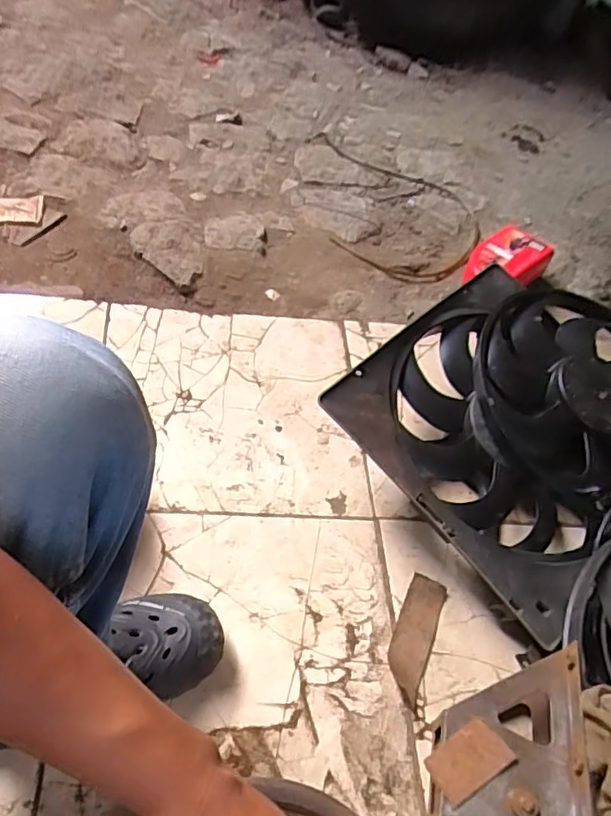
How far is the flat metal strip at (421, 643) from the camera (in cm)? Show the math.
Opposite edges: (437, 581), (405, 704)
Real size ≈ 16.1 cm
Size in pixels = √((437 - 405)² + (704 - 581)²) = 127 px
Focal length ≈ 580 px
Distance from the camera = focal length · real size / size in pixels = 580 · 16.1 / 127 = 73.5 cm
